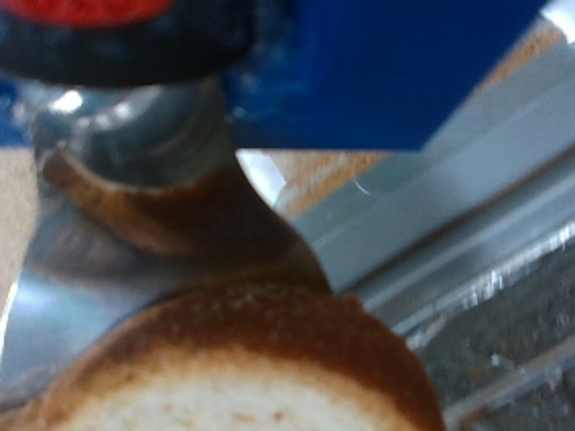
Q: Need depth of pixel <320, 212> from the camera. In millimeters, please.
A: Maybe 158 mm.
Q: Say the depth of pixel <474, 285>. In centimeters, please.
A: Approximately 14.2 cm.
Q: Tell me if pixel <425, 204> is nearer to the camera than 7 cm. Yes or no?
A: No
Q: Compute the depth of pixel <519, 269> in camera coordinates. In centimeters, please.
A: 14.0 cm.
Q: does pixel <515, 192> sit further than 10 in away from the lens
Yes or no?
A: No
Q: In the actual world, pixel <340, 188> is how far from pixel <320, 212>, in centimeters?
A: My estimate is 0.8 cm.
